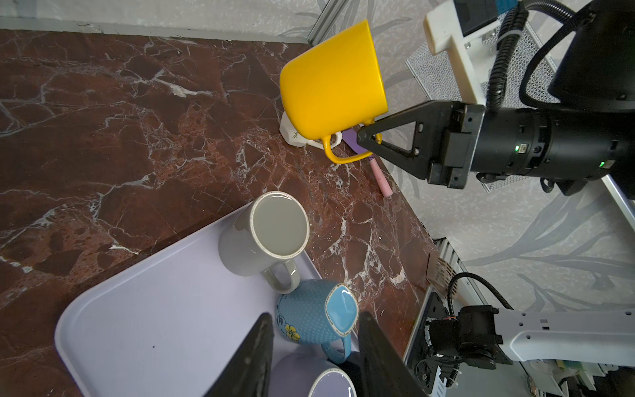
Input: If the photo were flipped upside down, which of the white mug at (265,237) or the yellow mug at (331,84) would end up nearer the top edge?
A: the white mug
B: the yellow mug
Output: A
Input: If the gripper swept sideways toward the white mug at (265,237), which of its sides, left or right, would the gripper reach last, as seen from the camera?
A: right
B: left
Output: B
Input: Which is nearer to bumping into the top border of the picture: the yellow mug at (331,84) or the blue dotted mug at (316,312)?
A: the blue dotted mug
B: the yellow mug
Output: B
